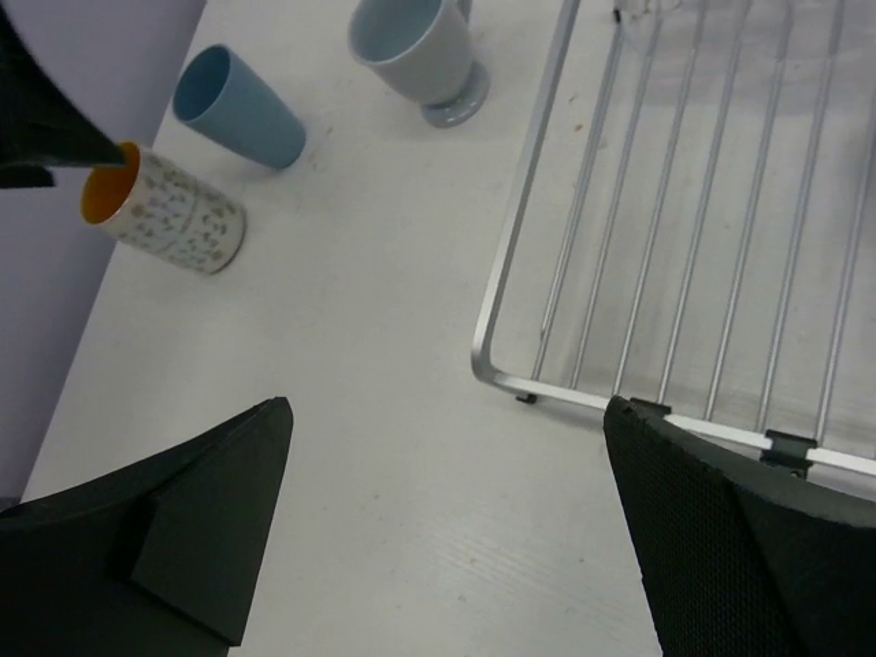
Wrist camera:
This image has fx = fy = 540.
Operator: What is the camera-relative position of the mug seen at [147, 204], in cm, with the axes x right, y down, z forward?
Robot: (-26.0, -11.4, 46.0)
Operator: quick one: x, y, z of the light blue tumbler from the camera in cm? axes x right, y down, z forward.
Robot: (-18.9, -19.8, 44.9)
